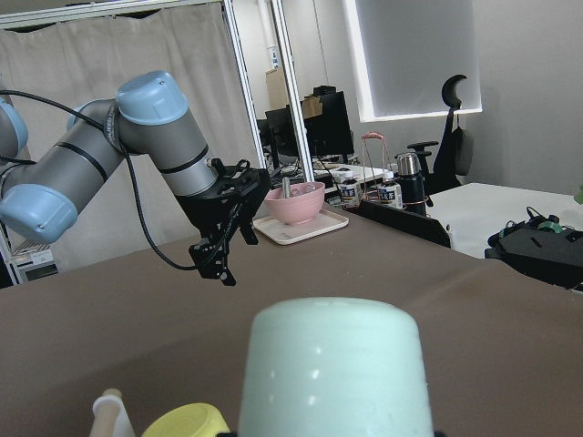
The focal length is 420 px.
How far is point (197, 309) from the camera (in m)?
0.844
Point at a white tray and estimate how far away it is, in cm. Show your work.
Pixel: (284, 234)
Edges: (261, 232), (348, 221)
Span in pixels = sqrt((348 - 261)^2 + (232 - 221)^2) = 88 px
Real span ≈ 25.6 cm
Depth = focal length * real span / span in pixels = 420 * 25.6 / 88 = 122.2 cm
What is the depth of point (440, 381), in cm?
50.4
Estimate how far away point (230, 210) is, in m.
0.547
